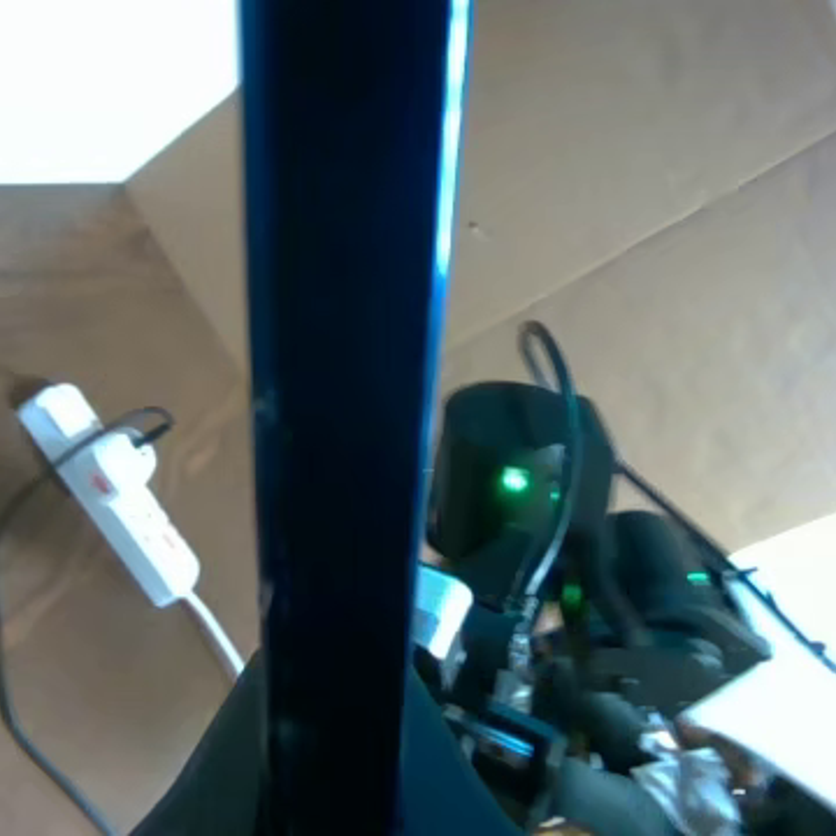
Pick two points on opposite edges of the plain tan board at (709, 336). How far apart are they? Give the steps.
Actual size ≈ 38.0 cm
Edges: (657, 238), (807, 519)
Apparent size = √((807 - 657)² + (519 - 238)²) = 319 px
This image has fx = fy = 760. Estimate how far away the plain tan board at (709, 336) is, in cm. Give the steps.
Depth = focal length × actual size / apparent size = 760 × 38.0 / 319 = 90.5 cm
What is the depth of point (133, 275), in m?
0.901
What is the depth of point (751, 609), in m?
0.338
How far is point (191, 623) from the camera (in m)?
0.671
